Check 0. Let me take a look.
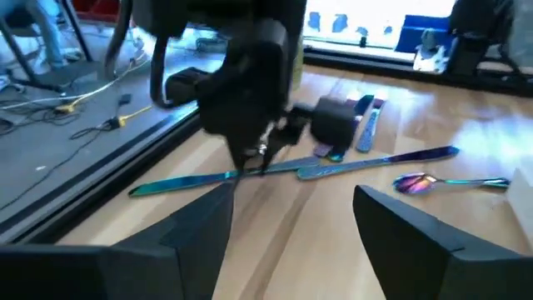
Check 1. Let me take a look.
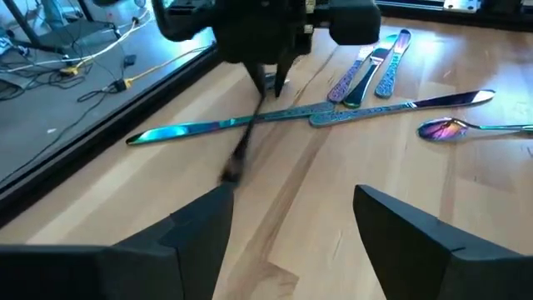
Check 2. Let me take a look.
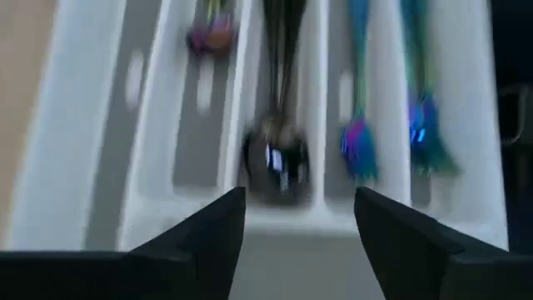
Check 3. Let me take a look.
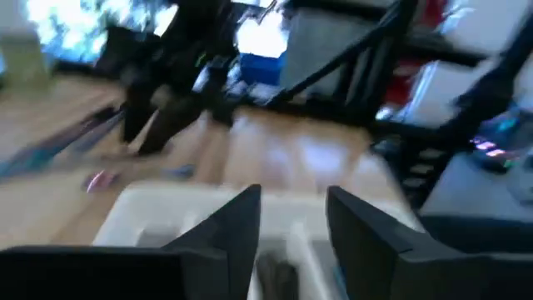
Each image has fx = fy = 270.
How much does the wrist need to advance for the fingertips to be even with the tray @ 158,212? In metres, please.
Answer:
0.149 m
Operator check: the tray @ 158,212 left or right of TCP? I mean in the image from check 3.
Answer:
left
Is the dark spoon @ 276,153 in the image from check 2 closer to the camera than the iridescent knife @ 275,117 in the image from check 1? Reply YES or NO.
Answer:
YES
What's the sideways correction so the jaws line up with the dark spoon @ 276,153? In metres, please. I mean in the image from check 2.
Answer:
0.005 m left
